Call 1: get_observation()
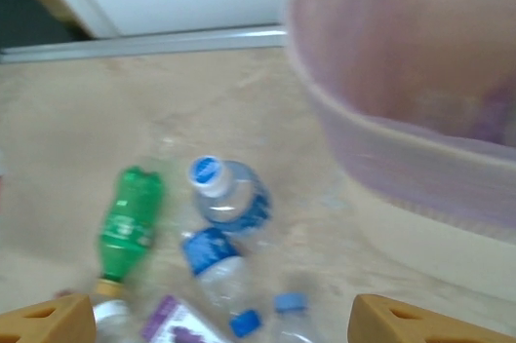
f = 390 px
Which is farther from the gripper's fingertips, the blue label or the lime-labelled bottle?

lime-labelled bottle

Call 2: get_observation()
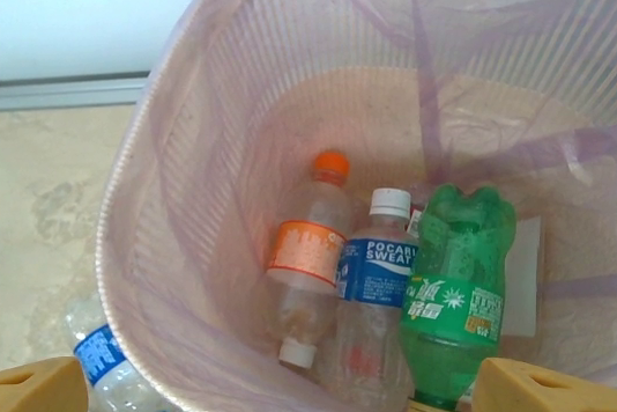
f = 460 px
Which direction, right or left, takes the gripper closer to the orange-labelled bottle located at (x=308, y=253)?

right

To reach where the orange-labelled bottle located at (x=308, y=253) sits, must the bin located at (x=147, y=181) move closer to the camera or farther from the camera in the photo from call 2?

farther

